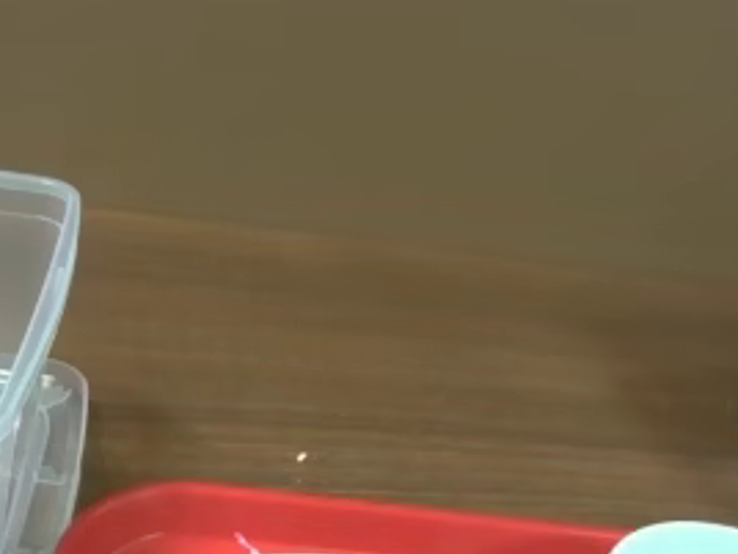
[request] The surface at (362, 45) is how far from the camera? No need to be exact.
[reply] 58 cm
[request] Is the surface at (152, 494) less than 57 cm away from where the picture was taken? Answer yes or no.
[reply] yes
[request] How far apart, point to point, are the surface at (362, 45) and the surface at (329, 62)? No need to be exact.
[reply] 2 cm
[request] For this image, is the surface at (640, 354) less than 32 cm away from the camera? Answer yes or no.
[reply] no
